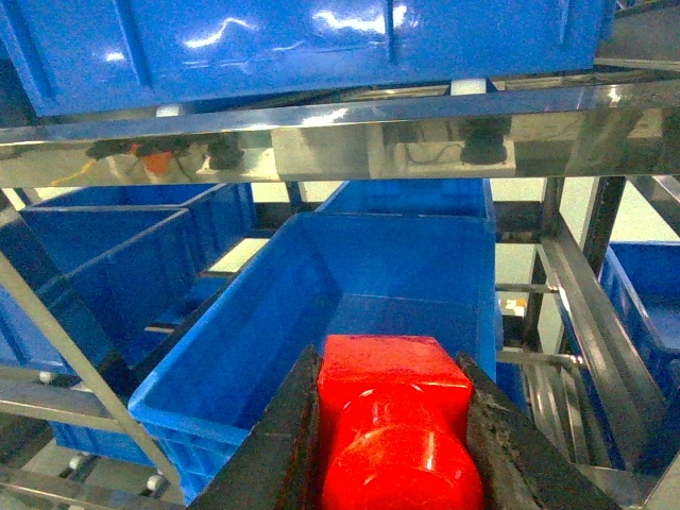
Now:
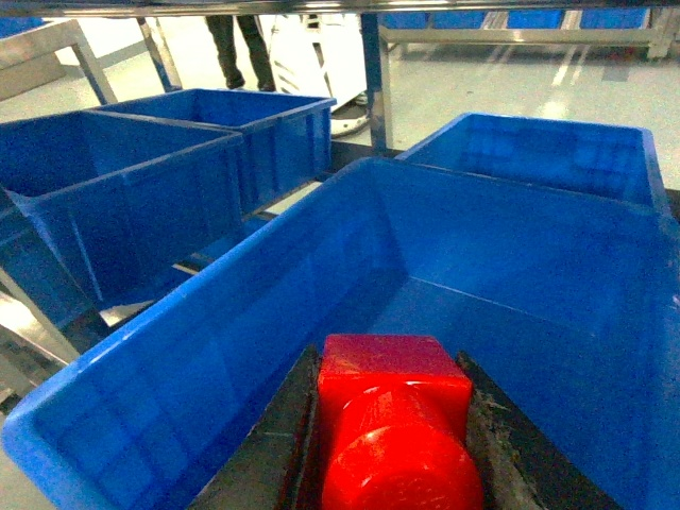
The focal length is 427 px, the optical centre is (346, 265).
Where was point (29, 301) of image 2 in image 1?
[80, 355]
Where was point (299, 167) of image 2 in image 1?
[233, 229]
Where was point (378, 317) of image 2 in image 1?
[327, 326]
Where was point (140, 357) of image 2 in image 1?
[189, 365]
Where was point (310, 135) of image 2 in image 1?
[238, 201]
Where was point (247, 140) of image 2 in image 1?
[192, 214]
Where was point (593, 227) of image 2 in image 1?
[452, 236]
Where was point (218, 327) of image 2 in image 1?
[227, 344]
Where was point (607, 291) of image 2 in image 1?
[471, 275]
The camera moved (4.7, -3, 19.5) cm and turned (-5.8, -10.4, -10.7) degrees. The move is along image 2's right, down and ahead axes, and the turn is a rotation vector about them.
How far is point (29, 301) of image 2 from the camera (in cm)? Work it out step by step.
Match in image 1: (80, 355)
Lens distortion: small
With the camera's turn undone = (80, 355) rotated by (5.8, 10.4, 10.7) degrees = (173, 266)
Disparity in x = 173 - 29 = 144 px
Pixels from centre = 173 - 346 = -173 px
Depth = (focal length * move right - pixels from centre * move ahead) / disparity = (427 * 4.7 - (-173) * 19.5) / 144 = (2006.9 - (-3373.5)) / 144 = 5380.4 / 144 = 37.4 cm
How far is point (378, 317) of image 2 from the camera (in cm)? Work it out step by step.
Match in image 1: (327, 326)
Lens distortion: small
With the camera's turn undone = (327, 326) rotated by (5.8, 10.4, 10.7) degrees = (397, 285)
Disparity in y = 285 - 317 = -32 px
Pixels from centre = 285 - 265 = 20 px
Depth = (focal length * move down - pixels from centre * move ahead) / disparity = (427 * (-3) - 20 * 19.5) / (-32) = (-1281 - 390) / (-32) = -1671 / (-32) = 52.2 cm
